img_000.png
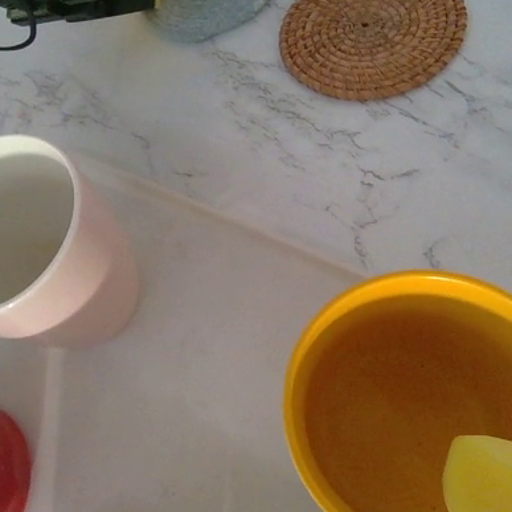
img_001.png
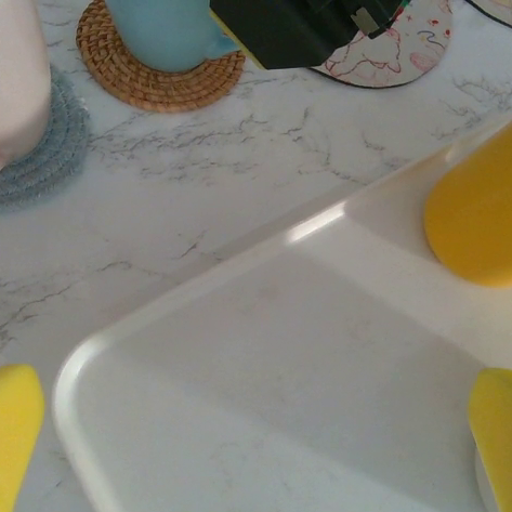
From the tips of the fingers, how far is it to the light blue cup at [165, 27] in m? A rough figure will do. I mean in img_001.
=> 0.21 meters
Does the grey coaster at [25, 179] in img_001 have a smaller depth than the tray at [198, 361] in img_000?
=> yep
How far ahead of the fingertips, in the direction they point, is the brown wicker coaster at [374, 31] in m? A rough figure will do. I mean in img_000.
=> 0.27 meters
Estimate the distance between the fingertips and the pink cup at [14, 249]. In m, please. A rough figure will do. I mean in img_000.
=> 0.19 meters
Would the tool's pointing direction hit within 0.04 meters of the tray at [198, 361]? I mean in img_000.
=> nope
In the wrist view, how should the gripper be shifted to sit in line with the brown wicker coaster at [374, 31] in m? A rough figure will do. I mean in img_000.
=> right: 0.11 meters, up: 0.07 meters
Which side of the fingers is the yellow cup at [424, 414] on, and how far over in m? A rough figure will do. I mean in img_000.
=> right: 0.10 meters
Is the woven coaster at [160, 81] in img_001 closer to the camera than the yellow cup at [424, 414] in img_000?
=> nope
